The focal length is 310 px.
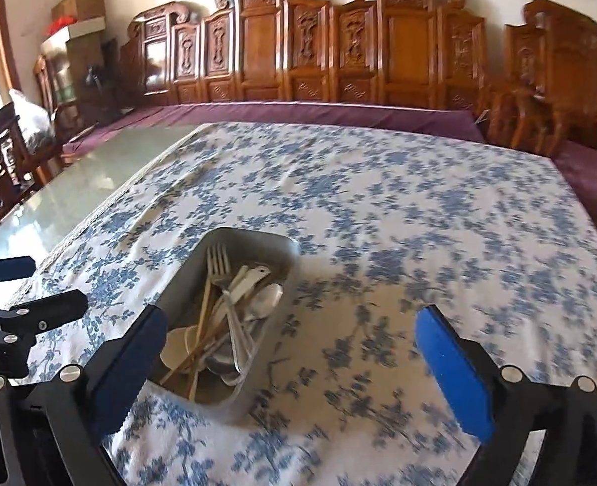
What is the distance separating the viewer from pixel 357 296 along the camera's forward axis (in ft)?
1.135

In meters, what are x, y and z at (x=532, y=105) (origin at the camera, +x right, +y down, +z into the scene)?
(0.646, -0.361, 0.595)

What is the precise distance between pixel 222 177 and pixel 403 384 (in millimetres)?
483

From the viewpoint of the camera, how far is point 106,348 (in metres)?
0.080

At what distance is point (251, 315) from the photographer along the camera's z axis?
322mm

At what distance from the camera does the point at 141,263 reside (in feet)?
1.328

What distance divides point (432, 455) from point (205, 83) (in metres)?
1.733

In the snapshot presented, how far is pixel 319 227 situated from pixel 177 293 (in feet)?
0.726

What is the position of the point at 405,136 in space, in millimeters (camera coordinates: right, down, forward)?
(260, -254, 678)

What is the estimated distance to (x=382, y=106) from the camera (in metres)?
1.190

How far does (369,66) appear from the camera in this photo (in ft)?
3.808

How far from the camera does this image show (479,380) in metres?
0.070

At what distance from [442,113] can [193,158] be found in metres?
1.015

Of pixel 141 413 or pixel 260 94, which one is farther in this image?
pixel 260 94

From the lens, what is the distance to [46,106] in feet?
4.309

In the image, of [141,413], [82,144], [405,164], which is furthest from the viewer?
[82,144]

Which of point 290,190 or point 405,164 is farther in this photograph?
point 405,164

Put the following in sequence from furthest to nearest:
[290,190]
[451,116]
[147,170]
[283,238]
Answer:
[451,116]
[147,170]
[290,190]
[283,238]

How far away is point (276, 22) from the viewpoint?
46.57 inches

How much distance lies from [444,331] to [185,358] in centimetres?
24.3

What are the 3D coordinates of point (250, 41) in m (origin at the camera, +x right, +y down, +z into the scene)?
(-0.233, -0.988, 1.269)

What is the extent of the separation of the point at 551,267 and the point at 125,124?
179.3cm
